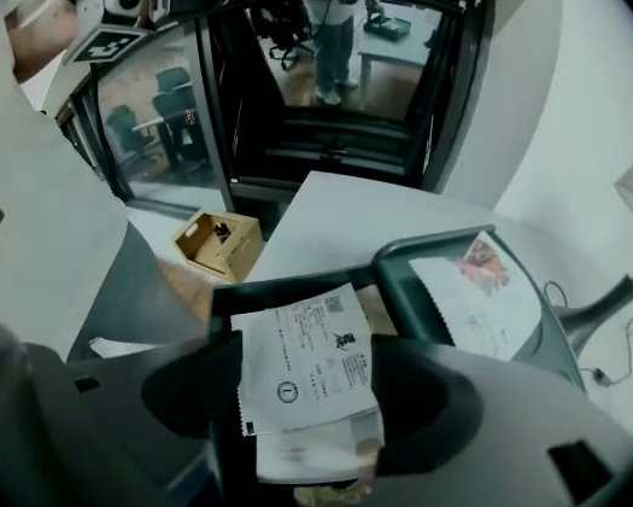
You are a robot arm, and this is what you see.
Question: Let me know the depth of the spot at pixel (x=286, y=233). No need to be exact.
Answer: approx. 23 centimeters

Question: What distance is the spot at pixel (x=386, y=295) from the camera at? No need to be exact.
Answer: approx. 12 centimeters

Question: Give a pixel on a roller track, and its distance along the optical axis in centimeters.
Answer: no roller track visible

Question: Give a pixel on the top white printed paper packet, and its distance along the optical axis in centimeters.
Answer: (x=304, y=356), 11 centimeters

